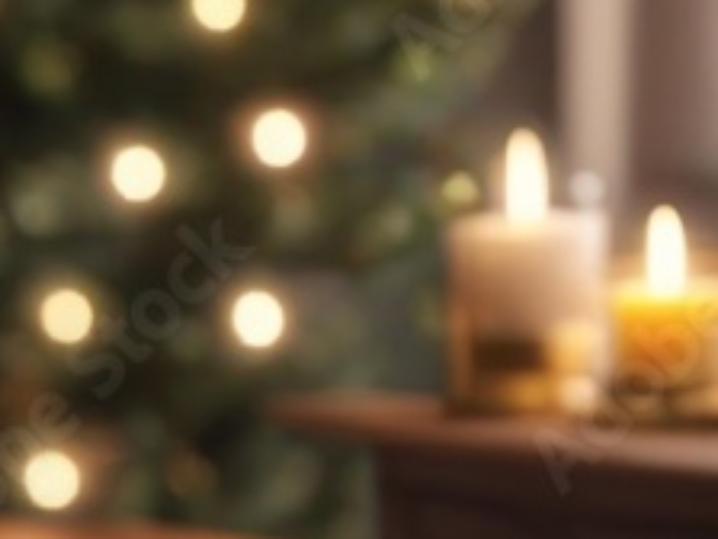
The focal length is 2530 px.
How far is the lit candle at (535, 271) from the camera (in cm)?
171.8
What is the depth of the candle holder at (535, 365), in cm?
170.9
